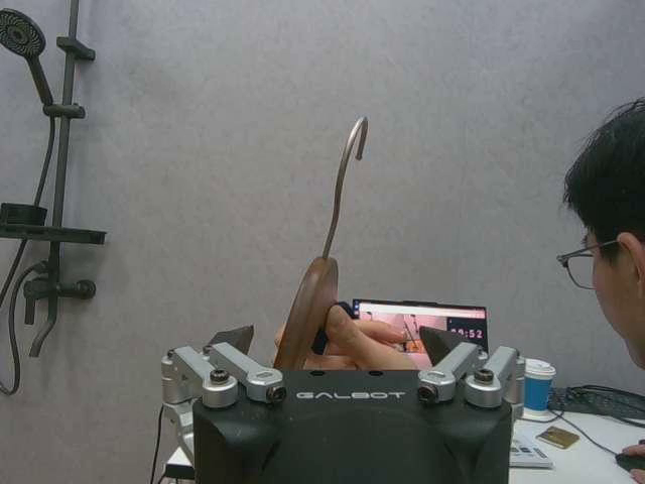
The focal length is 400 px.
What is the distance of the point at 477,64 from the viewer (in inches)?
46.60

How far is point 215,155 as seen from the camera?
3.962 feet

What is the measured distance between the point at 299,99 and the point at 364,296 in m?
0.627

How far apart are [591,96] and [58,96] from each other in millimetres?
1623

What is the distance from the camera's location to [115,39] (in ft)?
4.012

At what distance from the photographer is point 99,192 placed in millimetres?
1219

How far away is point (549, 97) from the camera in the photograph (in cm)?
117.6

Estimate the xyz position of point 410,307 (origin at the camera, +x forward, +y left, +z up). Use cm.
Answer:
(100.5, -23.5, -15.9)

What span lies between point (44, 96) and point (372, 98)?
0.957m

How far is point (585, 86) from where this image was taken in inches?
46.17

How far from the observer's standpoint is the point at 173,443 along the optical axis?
1181mm

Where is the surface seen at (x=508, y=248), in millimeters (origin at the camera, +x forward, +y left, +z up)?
(1176, -567, -12)

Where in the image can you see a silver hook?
[341,176]

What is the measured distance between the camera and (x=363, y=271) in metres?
1.189

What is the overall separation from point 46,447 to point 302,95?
134.0cm
